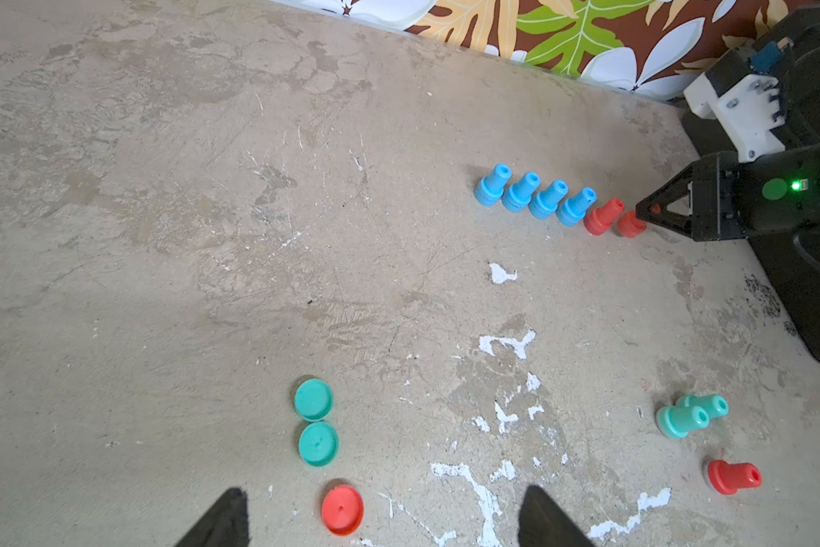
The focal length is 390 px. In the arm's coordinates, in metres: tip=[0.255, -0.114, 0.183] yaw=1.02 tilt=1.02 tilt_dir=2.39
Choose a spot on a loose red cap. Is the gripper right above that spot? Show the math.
Loose red cap: pixel (342, 510)
Going straight down, the gripper lands at: (301, 521)
Error right in the image ≈ 0.025 m
Error up in the image ≈ 0.006 m
Image right, in the arm's axes = (cos(yaw), sin(yaw)) = (cos(1.02), sin(1.02)) = (0.523, 0.852)
Image up, in the arm's axes = (-sin(yaw), cos(yaw)) = (-0.852, 0.523)
Move = error right × image right + error up × image up = 0.025 × (0.523, 0.852) + 0.006 × (-0.852, 0.523) = (0.008, 0.024) m
Target = tip + move = (0.255, -0.114) + (0.008, 0.024) = (0.263, -0.090) m
Distance to move = √(0.008² + 0.024²) = 0.025 m
Lined up (within 0.02 m)? 0.025 ≥ 0.02, so no
